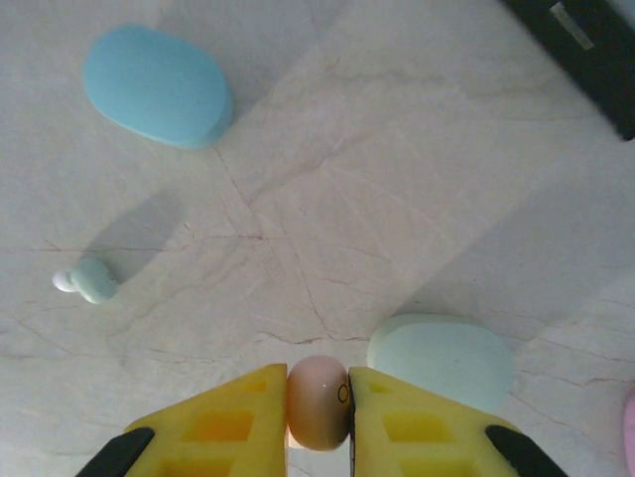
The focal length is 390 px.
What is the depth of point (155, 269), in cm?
18.3
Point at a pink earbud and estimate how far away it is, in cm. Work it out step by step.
Location: (318, 407)
Endpoints: (318, 356), (318, 450)
Apparent size = 450 − 356 = 94 px
Actual size ≈ 2.0 cm
Distance = focal length × actual size ÷ apparent size = 390 × 2.0 ÷ 94 = 8.3 cm
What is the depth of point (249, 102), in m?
0.179
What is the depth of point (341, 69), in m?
0.178
